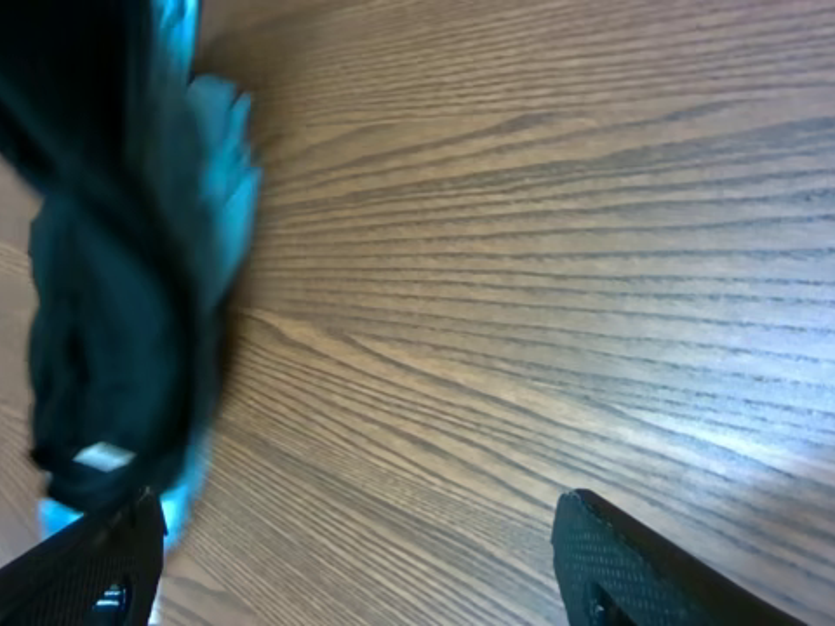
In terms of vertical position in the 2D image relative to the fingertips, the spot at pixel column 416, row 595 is further down.
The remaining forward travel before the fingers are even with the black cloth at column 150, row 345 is 22.0 centimeters.
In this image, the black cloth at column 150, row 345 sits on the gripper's left.
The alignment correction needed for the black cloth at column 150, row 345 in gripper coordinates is 12.3 centimeters to the left and 8.5 centimeters down.
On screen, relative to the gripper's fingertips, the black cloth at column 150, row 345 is higher.
